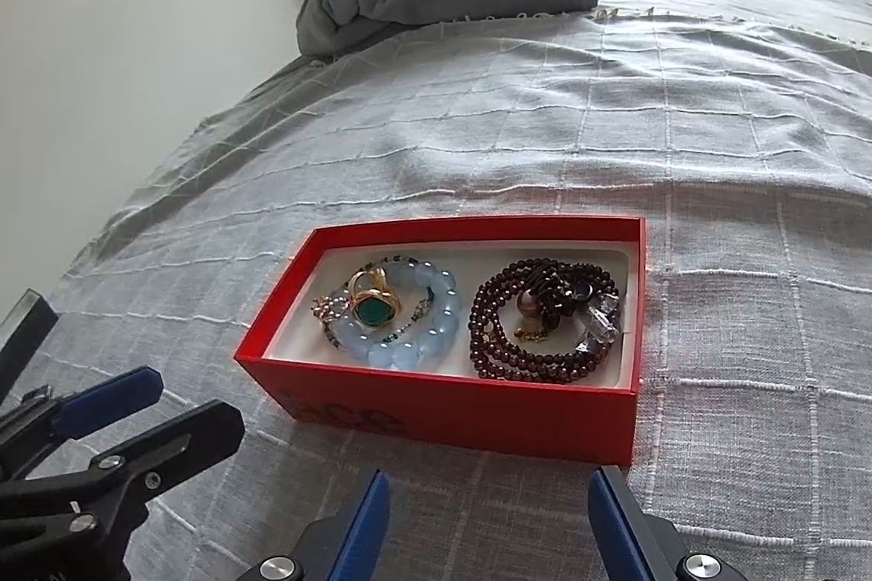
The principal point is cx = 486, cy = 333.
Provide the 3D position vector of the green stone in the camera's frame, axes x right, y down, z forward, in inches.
-2.1, -0.8, 8.3
